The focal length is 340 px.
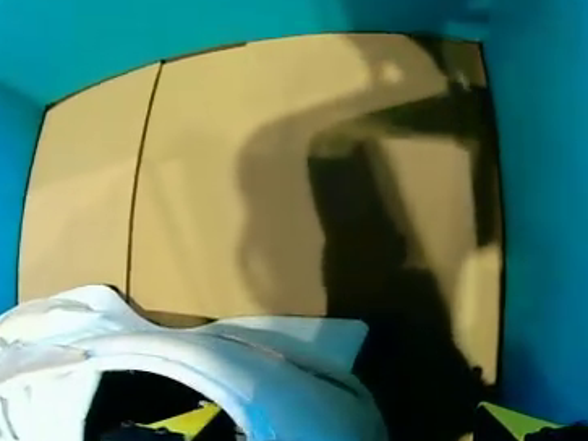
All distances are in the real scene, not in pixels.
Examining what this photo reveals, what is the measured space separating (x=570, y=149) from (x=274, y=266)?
0.461 feet

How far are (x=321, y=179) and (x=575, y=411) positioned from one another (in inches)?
5.96

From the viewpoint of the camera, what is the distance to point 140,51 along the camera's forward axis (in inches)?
8.13

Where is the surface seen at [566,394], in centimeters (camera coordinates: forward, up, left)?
(7.4, -5.4, -8.7)

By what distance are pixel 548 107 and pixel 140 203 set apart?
0.22 metres

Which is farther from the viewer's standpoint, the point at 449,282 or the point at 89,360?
the point at 449,282

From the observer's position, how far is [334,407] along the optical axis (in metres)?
0.08

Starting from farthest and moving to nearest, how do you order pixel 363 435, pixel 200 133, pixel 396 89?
pixel 200 133 → pixel 396 89 → pixel 363 435

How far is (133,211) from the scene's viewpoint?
0.653 ft

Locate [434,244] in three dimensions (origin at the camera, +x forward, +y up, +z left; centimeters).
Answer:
(15.5, -1.0, -6.7)

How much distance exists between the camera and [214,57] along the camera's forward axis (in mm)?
210

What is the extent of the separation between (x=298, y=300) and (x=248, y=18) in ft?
0.55

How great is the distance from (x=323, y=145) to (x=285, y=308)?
0.09 meters

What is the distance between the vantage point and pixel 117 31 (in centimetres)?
18.2

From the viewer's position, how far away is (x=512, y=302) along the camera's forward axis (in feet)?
0.43

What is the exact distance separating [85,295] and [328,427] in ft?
0.56

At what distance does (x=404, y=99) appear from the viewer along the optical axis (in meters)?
0.17

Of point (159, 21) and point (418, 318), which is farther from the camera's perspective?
point (159, 21)

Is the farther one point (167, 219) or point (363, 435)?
point (167, 219)

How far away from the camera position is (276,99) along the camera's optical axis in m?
0.19

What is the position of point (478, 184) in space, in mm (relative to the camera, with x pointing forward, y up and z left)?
(156, 21, -92)

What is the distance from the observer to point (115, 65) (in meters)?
0.22

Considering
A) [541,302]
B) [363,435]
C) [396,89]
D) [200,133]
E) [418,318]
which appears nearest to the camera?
[363,435]
